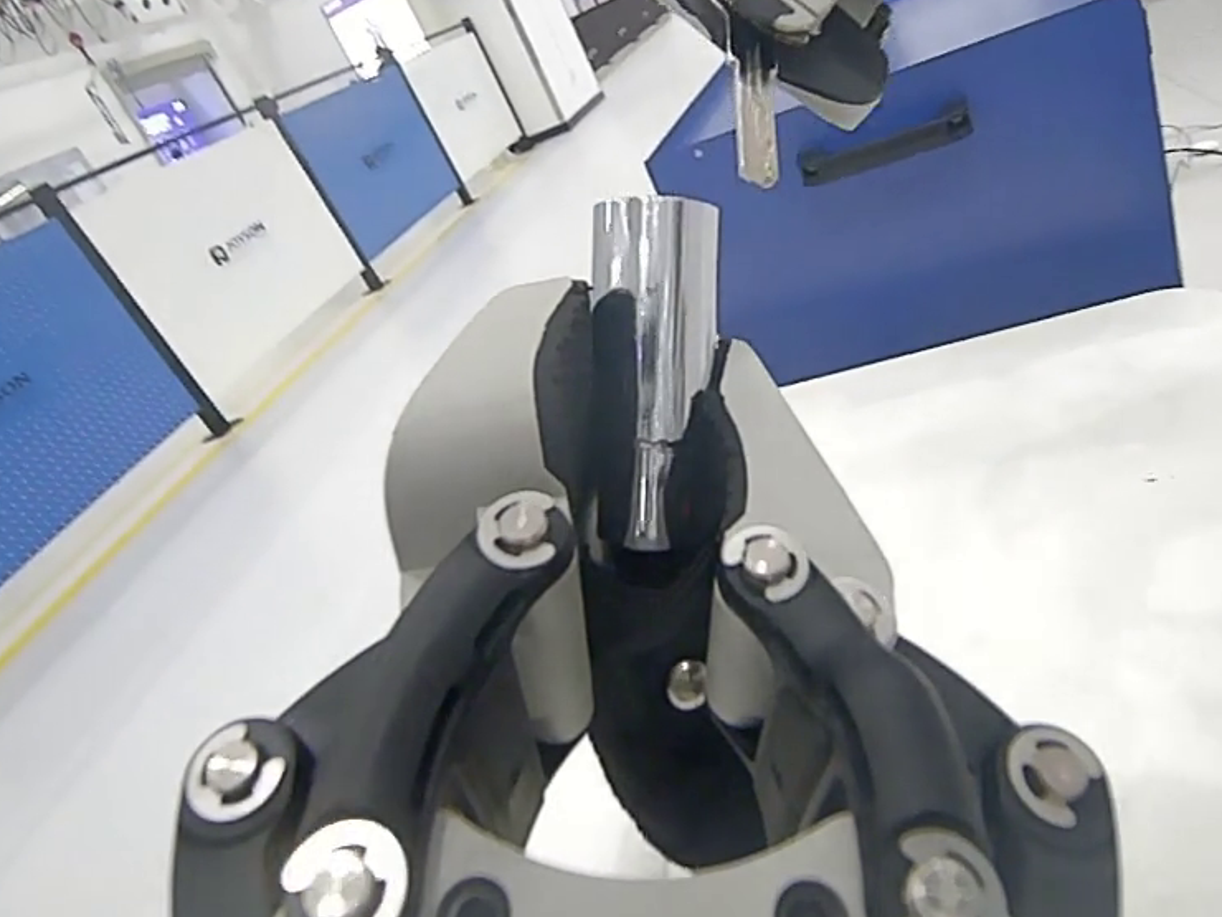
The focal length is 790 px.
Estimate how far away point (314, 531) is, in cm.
226.7
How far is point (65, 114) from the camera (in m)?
4.806
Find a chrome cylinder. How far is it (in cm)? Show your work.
Location: (658, 268)
Opposite edges: (650, 549), (655, 196)
Apparent size = √((655 − 650)² + (549 − 196)²) = 353 px
Physical size ≈ 5.1 cm
Depth = focal length × physical size ÷ apparent size = 790 × 5.1 ÷ 353 = 11.4 cm
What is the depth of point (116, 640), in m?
2.188
